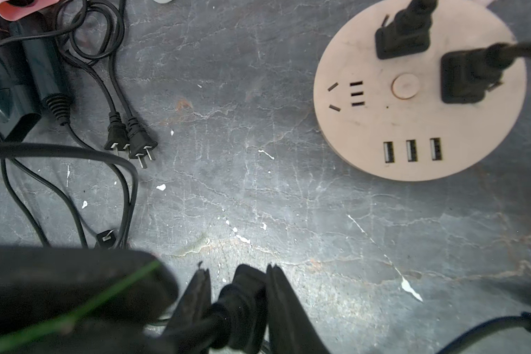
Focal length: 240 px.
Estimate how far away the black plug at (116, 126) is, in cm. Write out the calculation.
True span ≈ 4.0 cm
Endpoints: (116, 111), (116, 149)
Span in pixels = 149 - 111 = 38 px
Distance from the camera = focal length × true span / span in pixels = 240 × 4.0 / 38 = 25.3 cm
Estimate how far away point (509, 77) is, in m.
0.13
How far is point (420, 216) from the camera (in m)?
0.16
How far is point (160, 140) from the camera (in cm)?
24.7
